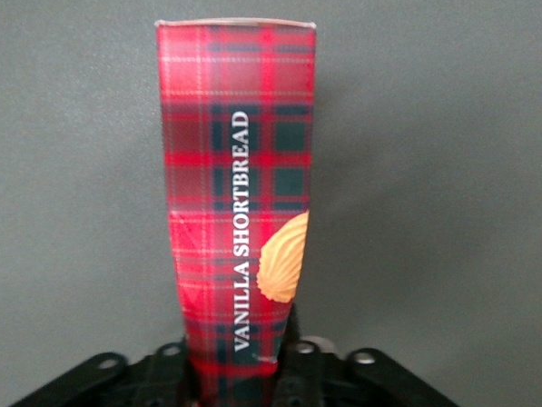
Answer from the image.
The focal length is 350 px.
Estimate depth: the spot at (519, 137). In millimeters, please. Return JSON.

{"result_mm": 198}

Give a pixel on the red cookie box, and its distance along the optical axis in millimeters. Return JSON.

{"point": [240, 200], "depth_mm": 95}

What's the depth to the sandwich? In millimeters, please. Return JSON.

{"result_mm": null}

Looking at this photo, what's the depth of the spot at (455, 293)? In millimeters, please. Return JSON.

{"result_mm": 221}

